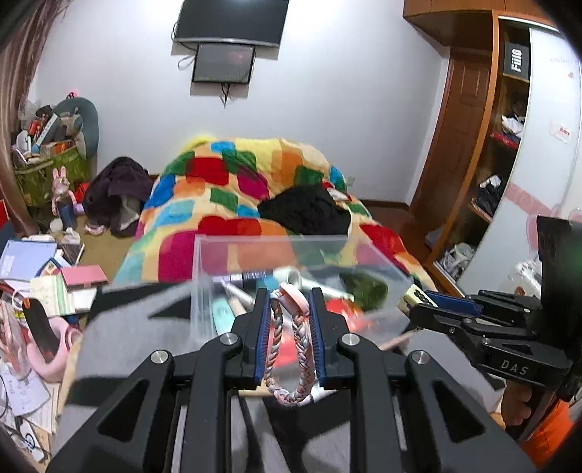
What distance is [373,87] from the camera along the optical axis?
1.604 m

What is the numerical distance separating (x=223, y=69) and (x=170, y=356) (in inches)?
65.73

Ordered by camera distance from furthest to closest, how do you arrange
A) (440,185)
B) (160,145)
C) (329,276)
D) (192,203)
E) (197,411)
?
(440,185)
(160,145)
(192,203)
(329,276)
(197,411)

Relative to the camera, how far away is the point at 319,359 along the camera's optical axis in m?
0.074

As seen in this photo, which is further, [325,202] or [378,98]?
[378,98]

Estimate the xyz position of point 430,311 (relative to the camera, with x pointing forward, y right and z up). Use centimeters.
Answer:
(14.4, 10.5, -5.6)

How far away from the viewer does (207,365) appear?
0.209 feet

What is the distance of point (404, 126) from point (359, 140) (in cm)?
54.2

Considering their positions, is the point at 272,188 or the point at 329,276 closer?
the point at 329,276

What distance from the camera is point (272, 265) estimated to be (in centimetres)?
33.3

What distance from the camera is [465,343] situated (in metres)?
0.107

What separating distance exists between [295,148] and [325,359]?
3.146 feet

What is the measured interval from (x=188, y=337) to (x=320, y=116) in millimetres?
1837

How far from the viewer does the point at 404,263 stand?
0.659 metres

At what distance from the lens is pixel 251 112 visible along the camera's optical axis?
4.953 feet

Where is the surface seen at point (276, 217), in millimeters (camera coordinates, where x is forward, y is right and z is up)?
(701, -43, 57)

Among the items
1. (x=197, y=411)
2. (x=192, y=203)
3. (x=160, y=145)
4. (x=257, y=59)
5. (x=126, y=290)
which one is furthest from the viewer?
(x=160, y=145)

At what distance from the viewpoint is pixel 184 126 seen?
4.623 feet

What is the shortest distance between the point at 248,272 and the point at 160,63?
5.521ft

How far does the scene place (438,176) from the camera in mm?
1934

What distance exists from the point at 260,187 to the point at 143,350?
74.7 cm

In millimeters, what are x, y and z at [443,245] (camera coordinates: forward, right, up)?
(1348, 1054, -59)

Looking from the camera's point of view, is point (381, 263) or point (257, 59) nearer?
point (381, 263)
